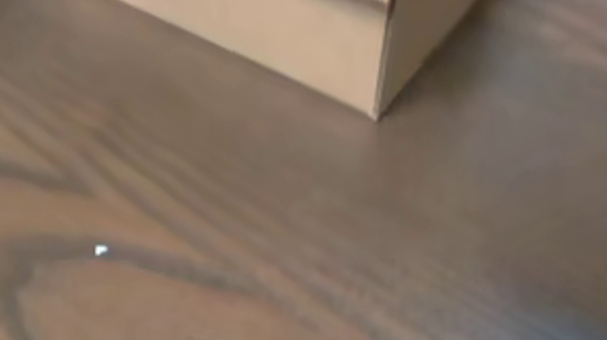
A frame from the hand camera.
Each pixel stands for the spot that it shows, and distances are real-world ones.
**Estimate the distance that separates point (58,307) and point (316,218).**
10.3 cm.

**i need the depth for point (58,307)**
24.0 cm.

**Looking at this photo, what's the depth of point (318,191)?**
27.7 cm.

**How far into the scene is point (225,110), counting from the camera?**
30.4 cm.

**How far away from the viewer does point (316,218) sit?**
26.8 cm.

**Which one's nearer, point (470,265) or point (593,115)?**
Point (470,265).

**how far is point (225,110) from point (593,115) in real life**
15.5 cm.

